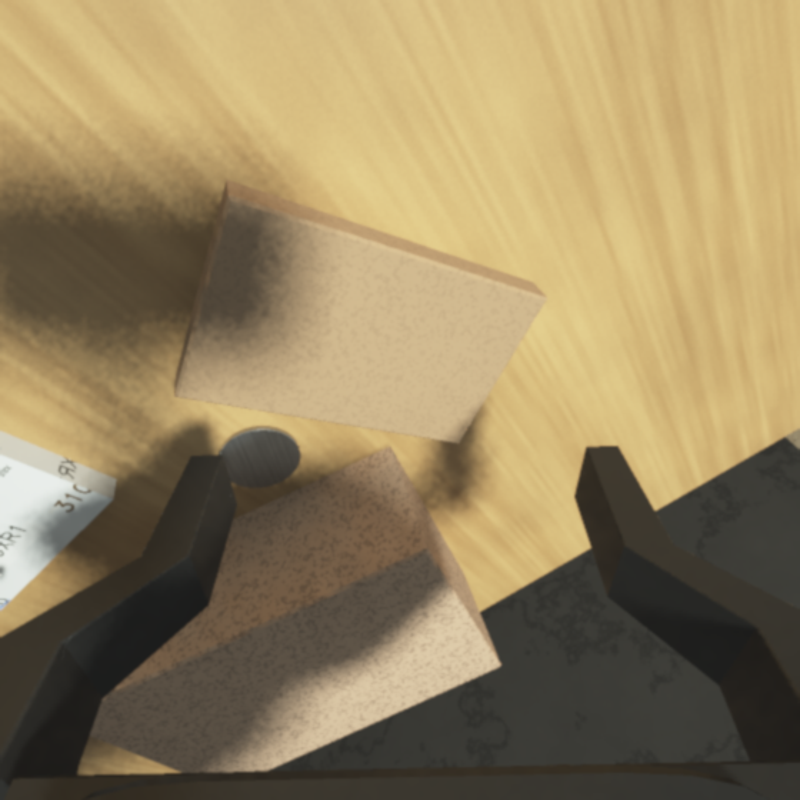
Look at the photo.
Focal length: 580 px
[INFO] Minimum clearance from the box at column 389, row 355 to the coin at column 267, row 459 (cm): 1.2
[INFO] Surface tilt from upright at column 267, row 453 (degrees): 90
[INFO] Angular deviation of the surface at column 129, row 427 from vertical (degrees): 90
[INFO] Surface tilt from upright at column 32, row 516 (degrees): 90
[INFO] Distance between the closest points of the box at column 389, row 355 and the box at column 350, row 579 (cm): 1.3
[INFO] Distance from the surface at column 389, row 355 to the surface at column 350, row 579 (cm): 6.2
